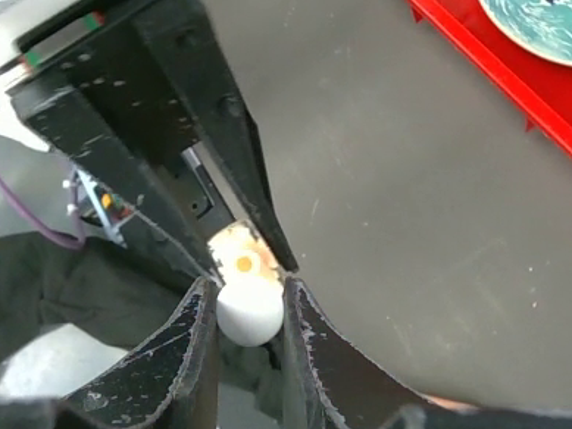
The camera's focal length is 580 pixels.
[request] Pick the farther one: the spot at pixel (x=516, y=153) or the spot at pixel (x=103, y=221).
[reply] The spot at pixel (x=103, y=221)
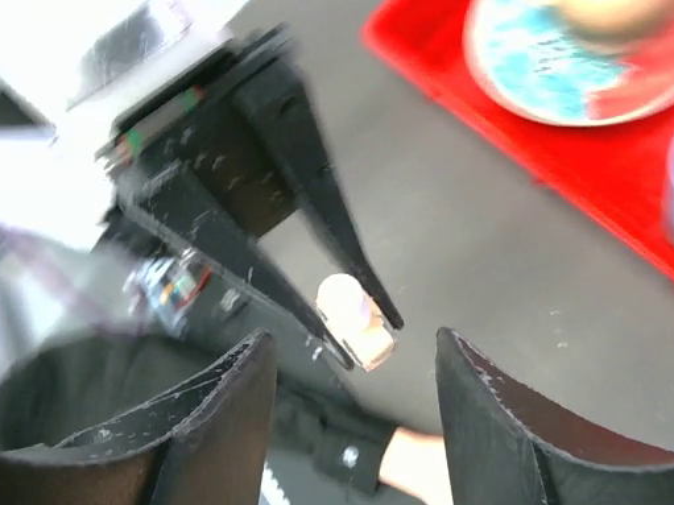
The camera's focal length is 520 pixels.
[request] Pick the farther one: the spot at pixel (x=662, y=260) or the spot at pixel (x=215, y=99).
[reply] The spot at pixel (x=662, y=260)
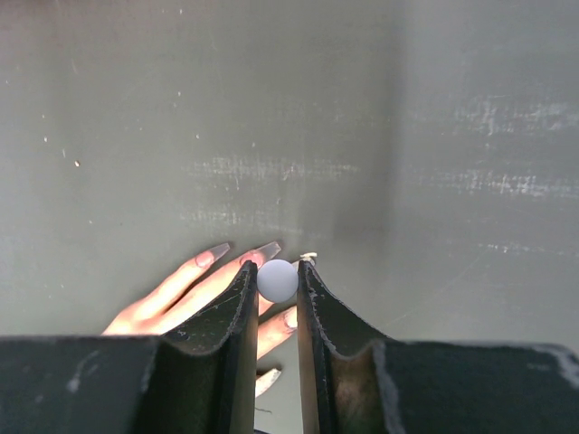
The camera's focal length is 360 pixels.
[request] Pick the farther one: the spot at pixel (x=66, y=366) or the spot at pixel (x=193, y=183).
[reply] The spot at pixel (x=193, y=183)
